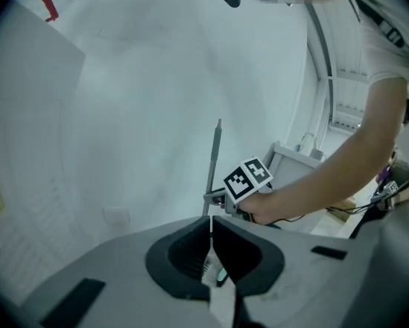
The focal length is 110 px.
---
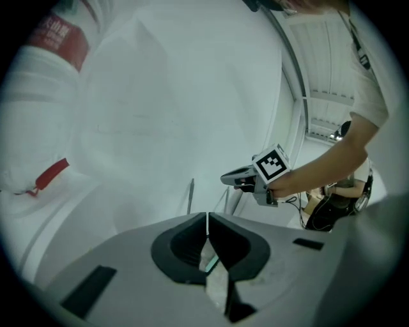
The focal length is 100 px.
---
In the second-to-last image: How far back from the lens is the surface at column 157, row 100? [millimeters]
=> About 277 millimetres.
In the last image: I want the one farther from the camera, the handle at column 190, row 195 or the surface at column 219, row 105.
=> The handle at column 190, row 195.
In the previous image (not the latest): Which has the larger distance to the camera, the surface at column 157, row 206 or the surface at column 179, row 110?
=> The surface at column 157, row 206.
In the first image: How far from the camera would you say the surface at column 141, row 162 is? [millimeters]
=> About 328 millimetres.
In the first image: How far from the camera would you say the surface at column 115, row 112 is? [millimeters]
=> About 237 millimetres.
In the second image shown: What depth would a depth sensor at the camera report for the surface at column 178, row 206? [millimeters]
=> About 551 millimetres.
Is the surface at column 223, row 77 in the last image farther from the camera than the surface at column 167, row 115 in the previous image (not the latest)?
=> Yes.
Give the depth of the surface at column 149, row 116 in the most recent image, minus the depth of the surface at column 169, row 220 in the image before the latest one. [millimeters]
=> -184 millimetres.
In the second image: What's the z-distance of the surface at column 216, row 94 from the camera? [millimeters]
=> About 411 millimetres.
